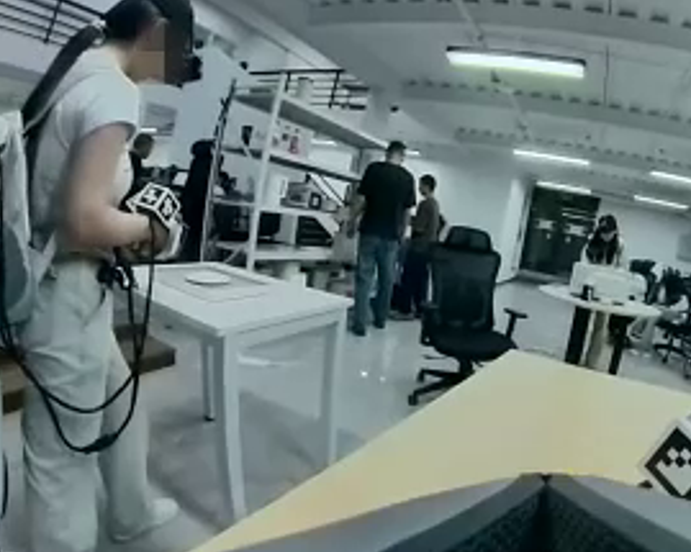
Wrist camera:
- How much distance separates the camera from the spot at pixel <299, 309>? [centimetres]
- 129.7 centimetres.
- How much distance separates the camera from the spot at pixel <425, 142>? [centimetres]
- 565.9 centimetres.
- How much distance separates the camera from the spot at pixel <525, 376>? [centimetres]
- 86.5 centimetres.
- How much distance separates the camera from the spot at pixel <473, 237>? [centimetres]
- 255.7 centimetres.
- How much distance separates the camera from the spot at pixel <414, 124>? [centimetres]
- 563.9 centimetres.
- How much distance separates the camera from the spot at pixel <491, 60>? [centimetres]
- 277.3 centimetres.
